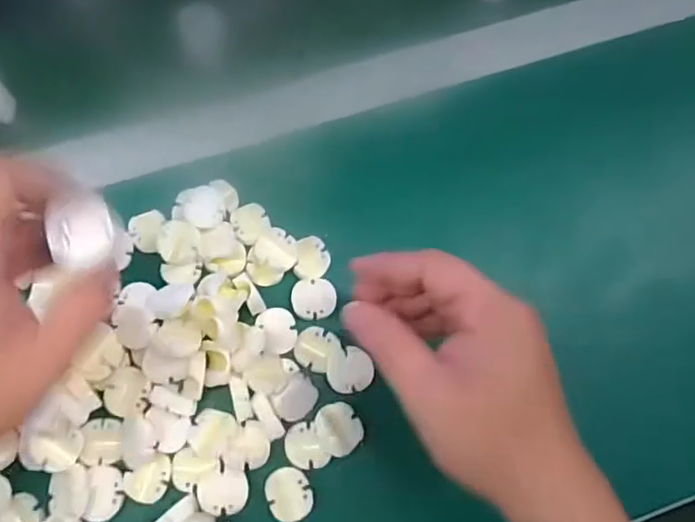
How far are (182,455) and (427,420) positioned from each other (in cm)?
14.5

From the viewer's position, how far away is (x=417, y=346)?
0.277 metres

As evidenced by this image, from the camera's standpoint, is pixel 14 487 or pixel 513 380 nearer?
pixel 513 380

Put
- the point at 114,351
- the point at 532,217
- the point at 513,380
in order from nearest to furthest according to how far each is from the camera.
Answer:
the point at 513,380
the point at 114,351
the point at 532,217

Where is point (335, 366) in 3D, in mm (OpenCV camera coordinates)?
(-9, 63, 344)

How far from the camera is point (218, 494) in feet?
1.030

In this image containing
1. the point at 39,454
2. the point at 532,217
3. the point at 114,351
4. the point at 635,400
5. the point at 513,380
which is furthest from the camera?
the point at 635,400

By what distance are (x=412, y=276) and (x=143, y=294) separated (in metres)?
0.166

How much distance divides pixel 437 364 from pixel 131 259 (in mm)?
201

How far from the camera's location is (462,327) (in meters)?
0.267

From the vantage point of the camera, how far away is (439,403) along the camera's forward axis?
269 millimetres

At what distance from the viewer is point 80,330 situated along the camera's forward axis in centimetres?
22.0

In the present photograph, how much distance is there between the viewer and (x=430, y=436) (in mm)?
270

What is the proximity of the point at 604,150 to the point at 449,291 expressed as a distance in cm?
57.3

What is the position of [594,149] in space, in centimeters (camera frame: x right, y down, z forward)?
(31.1, -14.6, 75.4)

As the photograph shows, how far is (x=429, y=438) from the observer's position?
27.1 centimetres

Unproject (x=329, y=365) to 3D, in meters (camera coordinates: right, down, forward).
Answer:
(-0.012, 0.063, 0.344)

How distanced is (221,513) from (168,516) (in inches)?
1.24

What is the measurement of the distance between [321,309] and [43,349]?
0.178m

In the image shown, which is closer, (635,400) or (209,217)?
(209,217)

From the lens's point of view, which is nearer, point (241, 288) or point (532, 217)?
point (241, 288)

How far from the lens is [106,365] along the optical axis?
1.041 ft

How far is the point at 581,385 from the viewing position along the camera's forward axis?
3.447 feet
